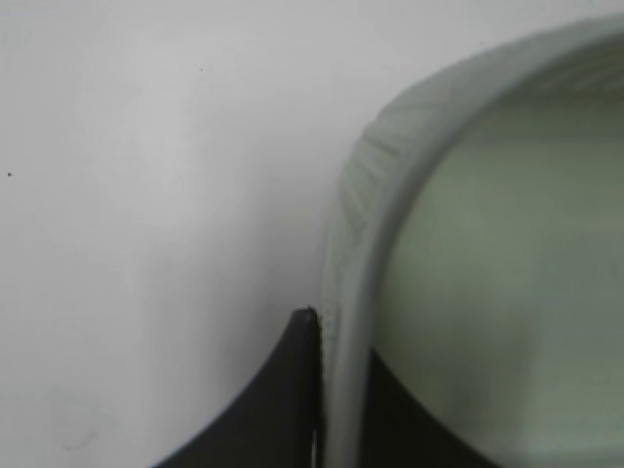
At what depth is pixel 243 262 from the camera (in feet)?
0.836

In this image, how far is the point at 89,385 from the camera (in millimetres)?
243

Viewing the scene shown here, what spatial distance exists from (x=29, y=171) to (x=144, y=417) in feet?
0.443

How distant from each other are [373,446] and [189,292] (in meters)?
0.197

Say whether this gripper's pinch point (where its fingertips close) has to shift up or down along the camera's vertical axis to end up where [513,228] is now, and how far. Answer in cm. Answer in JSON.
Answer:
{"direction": "up", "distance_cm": 2.7}

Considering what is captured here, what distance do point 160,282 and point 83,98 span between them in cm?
9.5

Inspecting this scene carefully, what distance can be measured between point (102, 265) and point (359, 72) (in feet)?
0.535

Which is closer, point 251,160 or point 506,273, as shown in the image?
point 506,273

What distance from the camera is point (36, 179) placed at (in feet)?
0.743

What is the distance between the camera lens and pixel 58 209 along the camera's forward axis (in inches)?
9.06

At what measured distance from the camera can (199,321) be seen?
0.251 metres

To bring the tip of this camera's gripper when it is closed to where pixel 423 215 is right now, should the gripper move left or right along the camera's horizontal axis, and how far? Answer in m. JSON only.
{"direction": "right", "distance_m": 0.043}

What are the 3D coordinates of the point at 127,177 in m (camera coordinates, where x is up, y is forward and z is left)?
(0.020, 0.235, 0.090)

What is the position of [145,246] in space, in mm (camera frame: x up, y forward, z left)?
(-14, 241, 83)

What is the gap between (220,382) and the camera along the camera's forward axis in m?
0.256

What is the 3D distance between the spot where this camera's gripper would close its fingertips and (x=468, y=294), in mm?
96

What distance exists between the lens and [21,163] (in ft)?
0.735

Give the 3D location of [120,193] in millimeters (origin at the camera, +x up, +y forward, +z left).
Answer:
(12, 236, 94)

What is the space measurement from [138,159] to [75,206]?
0.122 feet

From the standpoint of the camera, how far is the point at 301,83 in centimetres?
24.8

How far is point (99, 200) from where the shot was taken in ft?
0.768

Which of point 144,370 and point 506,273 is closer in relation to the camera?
point 506,273

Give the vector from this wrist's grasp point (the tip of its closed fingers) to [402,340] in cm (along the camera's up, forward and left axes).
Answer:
(-1.8, 7.4, -3.4)

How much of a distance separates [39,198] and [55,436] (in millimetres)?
120
